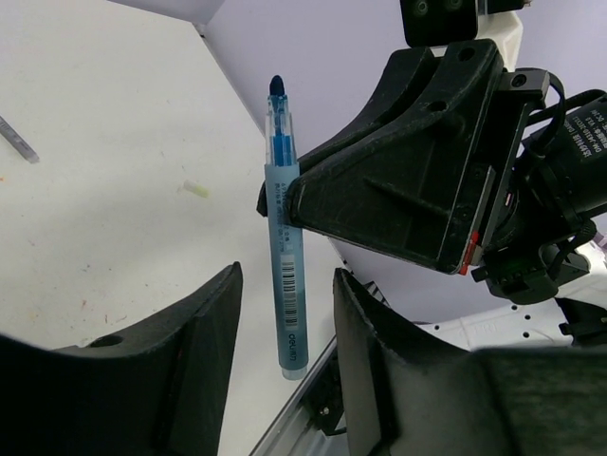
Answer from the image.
Question: Would pushing the grey pen at x=17, y=140 toward the gripper mean moving it rightward in the camera's view?
Answer: yes

Question: Suppose a toss meant for the blue pen at x=285, y=238 hit the grey pen at x=17, y=140 instead. Did it go wide to the right or left of the target, as seen by the camera?
Answer: left

